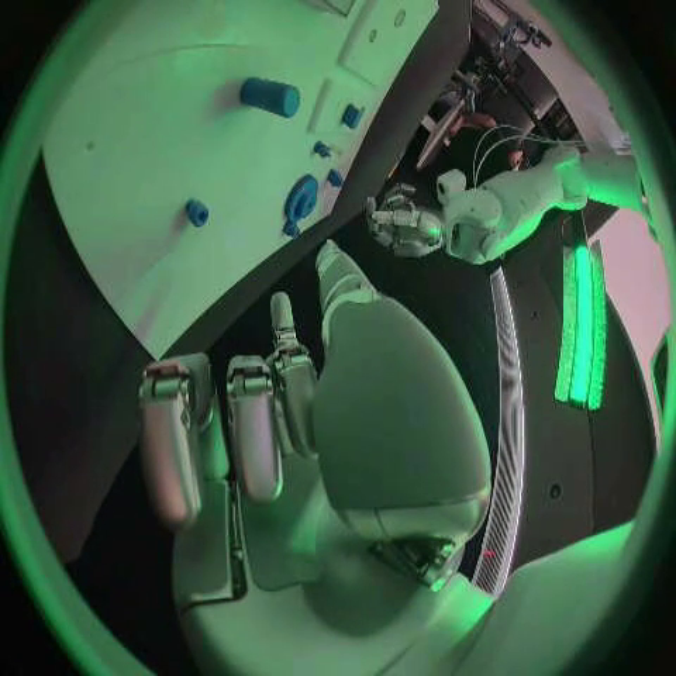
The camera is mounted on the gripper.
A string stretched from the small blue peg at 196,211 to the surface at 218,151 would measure 37 millimetres.
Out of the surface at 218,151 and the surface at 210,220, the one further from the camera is the surface at 210,220.
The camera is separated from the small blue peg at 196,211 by 98 millimetres.
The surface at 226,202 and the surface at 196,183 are 45 millimetres apart.
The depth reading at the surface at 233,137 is 94 millimetres.
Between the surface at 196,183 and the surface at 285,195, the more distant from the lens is the surface at 285,195.
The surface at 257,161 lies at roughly 134 millimetres from the camera.
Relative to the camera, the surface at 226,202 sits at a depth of 137 millimetres.
